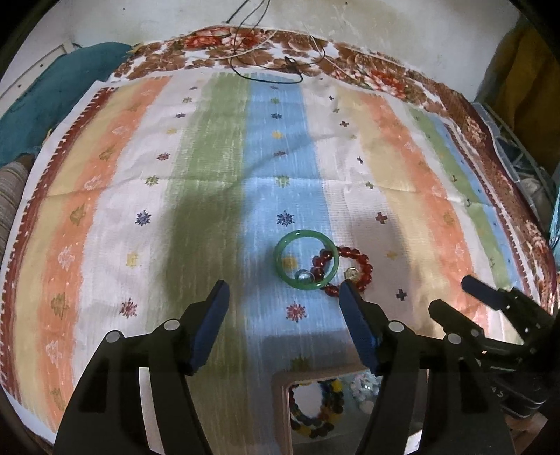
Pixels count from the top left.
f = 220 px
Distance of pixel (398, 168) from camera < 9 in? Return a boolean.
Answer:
False
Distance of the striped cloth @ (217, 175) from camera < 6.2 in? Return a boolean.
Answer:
False
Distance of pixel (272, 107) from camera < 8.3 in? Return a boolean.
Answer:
False
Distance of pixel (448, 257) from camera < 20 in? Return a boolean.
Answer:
True
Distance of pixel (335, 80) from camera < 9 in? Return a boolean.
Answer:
False
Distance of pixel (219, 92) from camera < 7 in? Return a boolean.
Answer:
False
